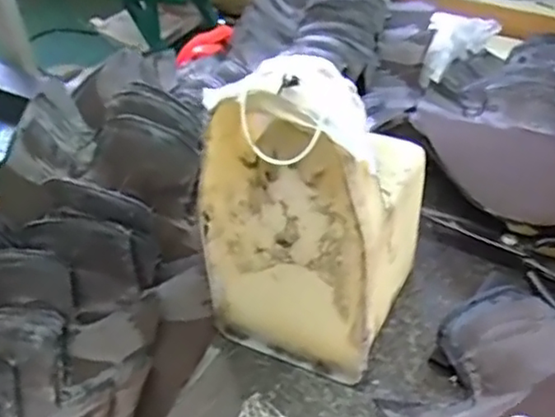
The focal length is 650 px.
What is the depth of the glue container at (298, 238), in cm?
42.3
